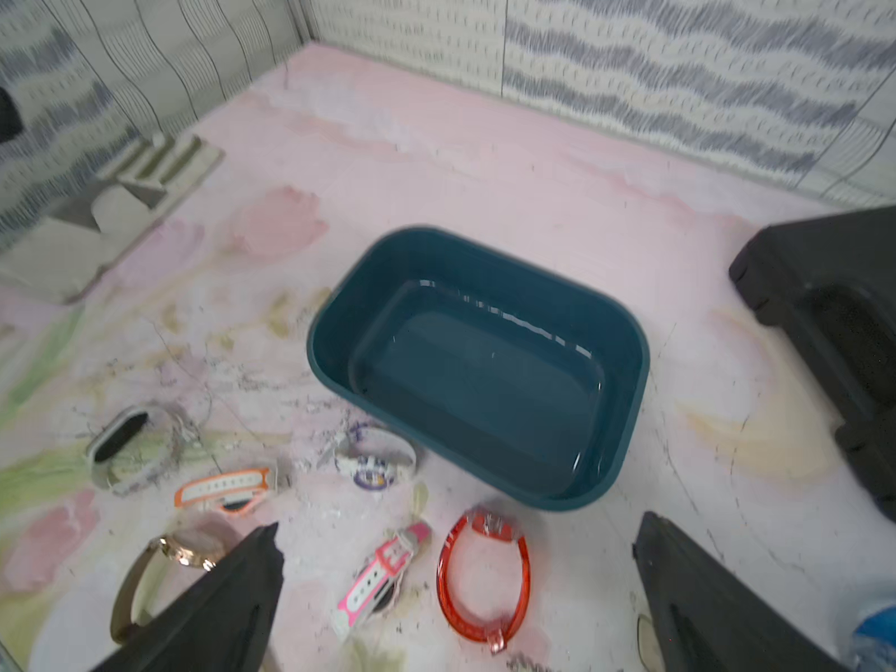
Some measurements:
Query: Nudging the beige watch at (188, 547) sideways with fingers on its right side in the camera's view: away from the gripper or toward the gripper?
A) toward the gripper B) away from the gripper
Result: B
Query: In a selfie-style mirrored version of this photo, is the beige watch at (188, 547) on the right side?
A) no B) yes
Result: B
